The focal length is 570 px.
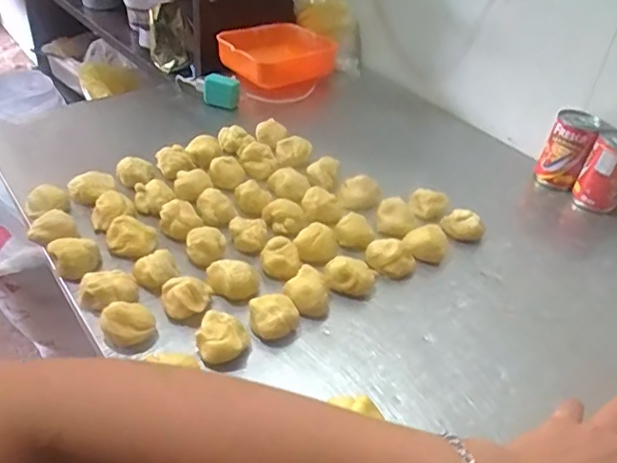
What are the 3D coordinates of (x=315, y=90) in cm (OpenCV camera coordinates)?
(1.1, -22.1, 88.2)

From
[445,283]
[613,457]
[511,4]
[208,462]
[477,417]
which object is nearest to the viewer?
[208,462]

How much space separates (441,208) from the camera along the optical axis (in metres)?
0.633

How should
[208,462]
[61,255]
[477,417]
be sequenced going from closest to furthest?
[208,462]
[477,417]
[61,255]

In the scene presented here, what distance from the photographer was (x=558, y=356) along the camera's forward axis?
19.15 inches

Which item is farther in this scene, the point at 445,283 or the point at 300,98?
the point at 300,98

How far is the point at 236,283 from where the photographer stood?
1.643 ft

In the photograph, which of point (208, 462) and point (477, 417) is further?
point (477, 417)

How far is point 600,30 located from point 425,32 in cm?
28.4

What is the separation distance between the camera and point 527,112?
75.5 cm

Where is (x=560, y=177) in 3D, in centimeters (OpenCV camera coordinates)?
(30.8, -6.6, 69.2)

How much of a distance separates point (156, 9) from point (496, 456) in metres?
0.934

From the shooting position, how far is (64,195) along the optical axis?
582mm

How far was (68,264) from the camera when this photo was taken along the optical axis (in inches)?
19.99

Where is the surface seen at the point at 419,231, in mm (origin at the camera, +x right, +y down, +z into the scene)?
(114, 0, 579)

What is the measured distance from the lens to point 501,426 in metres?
0.437

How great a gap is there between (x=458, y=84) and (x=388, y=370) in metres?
0.508

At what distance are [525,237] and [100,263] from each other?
44.9 cm

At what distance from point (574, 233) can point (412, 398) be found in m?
0.332

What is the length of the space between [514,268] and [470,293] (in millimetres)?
68

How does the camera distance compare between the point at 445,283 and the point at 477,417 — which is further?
the point at 445,283

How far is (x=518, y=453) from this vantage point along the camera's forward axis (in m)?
0.344

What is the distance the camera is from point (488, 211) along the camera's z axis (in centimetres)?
67.5
